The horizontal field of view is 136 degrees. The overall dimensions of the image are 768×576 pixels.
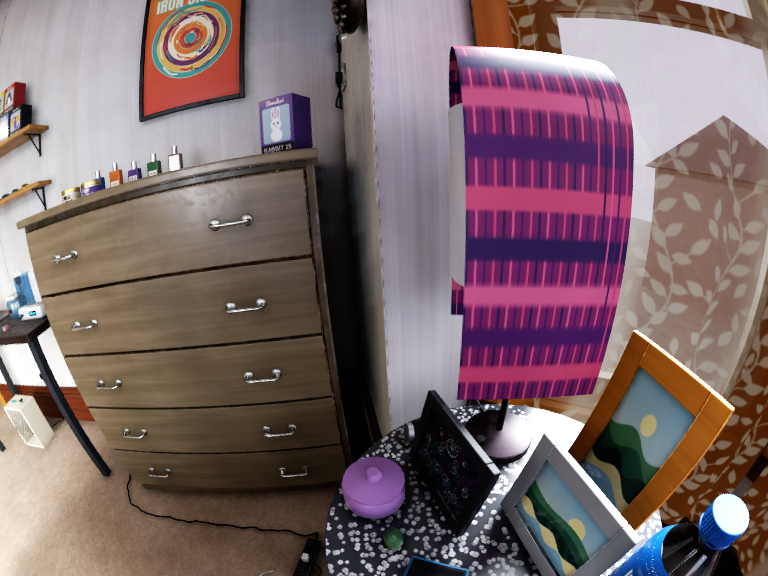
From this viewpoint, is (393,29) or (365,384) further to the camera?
(365,384)

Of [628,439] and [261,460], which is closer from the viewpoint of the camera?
[628,439]

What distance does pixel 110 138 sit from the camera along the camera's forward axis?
2.884ft

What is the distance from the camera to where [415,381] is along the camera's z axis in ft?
2.418

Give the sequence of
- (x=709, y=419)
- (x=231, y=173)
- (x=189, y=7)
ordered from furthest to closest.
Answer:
(x=189, y=7)
(x=231, y=173)
(x=709, y=419)

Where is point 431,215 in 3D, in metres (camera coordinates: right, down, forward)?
(0.092, -0.140, 0.610)

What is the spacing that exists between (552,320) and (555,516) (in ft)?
0.775

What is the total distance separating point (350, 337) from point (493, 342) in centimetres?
111.1

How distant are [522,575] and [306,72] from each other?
1.436 metres

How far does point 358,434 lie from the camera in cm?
134.3

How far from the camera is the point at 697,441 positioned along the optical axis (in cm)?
19.2

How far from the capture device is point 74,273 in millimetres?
600

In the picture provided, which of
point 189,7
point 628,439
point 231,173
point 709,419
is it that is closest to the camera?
point 709,419

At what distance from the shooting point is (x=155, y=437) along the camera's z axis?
0.814m

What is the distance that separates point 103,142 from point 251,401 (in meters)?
1.205

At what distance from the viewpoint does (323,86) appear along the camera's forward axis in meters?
1.019

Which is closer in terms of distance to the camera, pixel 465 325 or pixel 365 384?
pixel 465 325

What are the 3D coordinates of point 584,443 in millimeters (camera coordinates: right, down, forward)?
(292, 226, 369)

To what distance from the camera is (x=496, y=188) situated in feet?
0.856

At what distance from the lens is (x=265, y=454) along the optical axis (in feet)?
2.986

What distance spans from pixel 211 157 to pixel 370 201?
763 millimetres

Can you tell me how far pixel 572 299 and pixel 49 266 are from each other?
46.70 inches

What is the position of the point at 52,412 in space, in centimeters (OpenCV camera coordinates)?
(-209.6, 78.7, 115.0)
